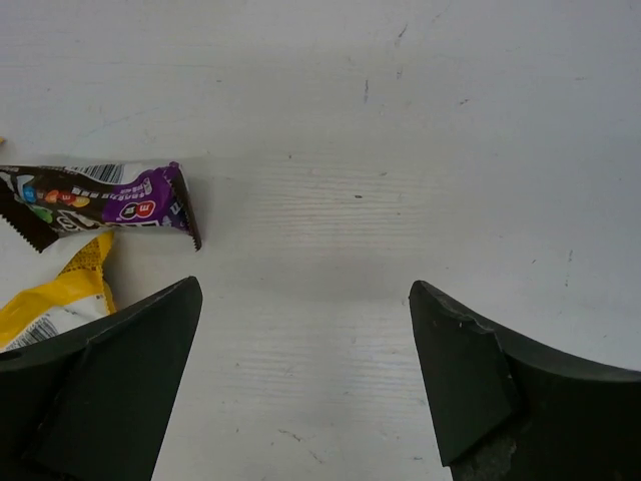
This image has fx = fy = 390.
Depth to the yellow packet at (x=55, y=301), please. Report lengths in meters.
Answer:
0.226 m.
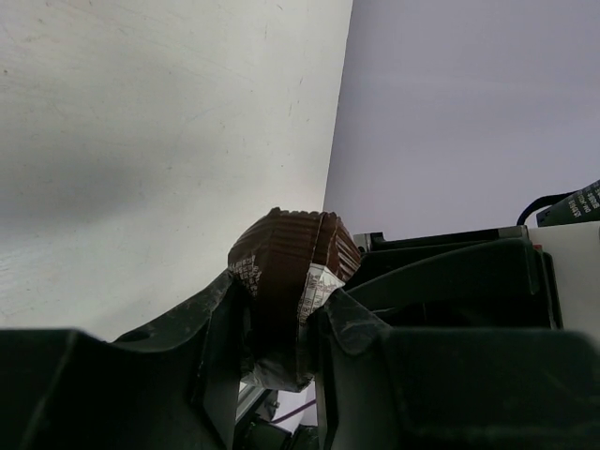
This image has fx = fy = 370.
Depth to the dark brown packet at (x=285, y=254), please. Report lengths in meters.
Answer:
0.111 m.
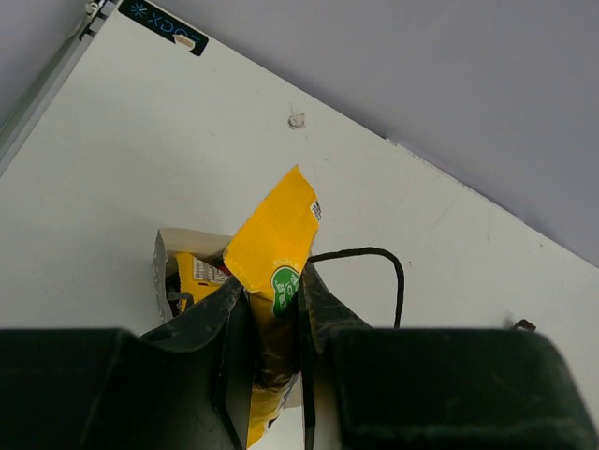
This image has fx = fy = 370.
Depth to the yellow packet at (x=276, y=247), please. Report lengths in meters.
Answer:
0.113 m.
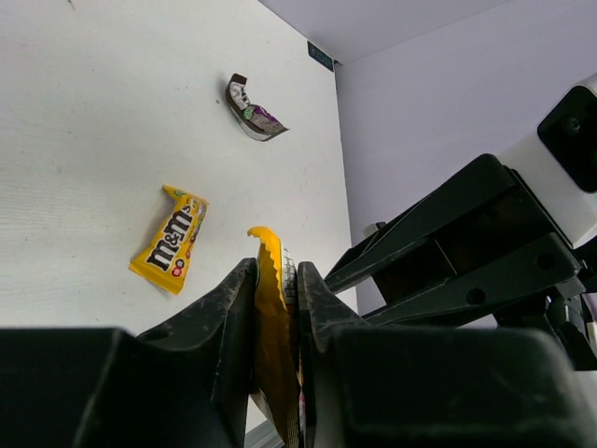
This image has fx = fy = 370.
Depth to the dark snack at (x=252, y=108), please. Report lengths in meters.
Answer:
0.547 m.
